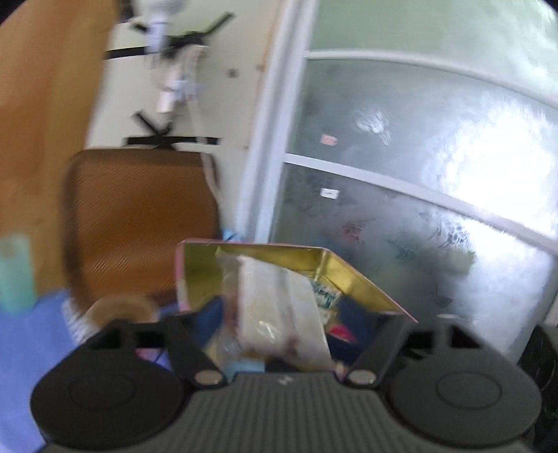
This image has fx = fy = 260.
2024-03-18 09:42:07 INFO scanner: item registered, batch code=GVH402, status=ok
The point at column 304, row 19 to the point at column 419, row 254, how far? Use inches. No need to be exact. 24 inches
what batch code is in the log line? GVH402
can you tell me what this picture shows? a blurry close view of a black gripper in front of an open box with a pale packet-like item at it, with a brown panel and a large grey glossy panel behind.
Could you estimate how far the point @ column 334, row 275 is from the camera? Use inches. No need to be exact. 20 inches
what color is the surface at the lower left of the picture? blue
